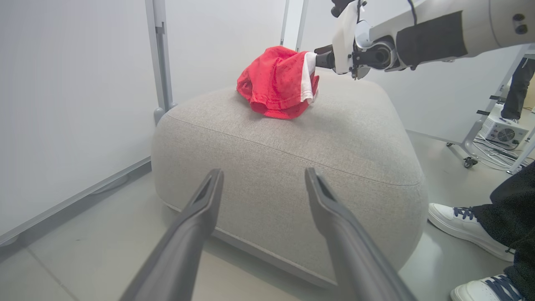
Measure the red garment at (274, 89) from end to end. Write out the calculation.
True size: about 13.3 cm
Edges: (253, 110), (305, 60)
Size in the image = sqrt((305 - 253)^2 + (110 - 60)^2) = 72 px
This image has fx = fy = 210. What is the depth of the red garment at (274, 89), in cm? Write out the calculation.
Depth = focal length * true size / size in the image = 210 * 13.3 / 72 = 38.8 cm
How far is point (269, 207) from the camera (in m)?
0.35
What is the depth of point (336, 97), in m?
0.54
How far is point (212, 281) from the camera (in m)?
0.45
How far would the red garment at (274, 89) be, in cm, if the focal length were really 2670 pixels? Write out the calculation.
Depth = focal length * true size / size in the image = 2670 * 13.3 / 72 = 493.2 cm
